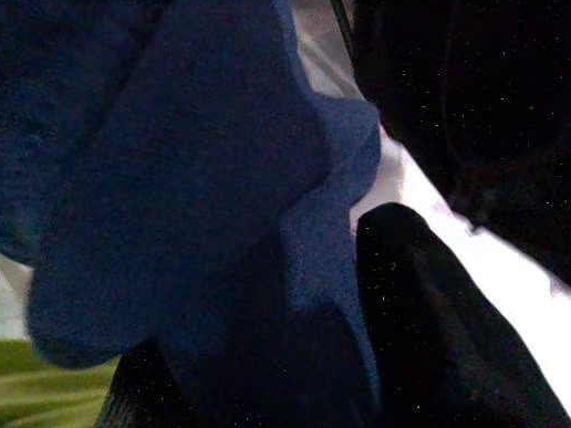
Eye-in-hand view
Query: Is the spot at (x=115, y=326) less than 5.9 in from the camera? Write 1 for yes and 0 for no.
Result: 1
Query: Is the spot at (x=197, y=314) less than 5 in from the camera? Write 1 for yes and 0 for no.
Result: 1
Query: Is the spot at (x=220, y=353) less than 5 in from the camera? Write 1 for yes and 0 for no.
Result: 1
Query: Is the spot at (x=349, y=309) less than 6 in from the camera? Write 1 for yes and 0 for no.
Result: 1
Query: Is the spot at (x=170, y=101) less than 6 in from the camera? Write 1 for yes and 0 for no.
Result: 1
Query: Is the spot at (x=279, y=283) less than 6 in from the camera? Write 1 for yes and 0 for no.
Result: 1
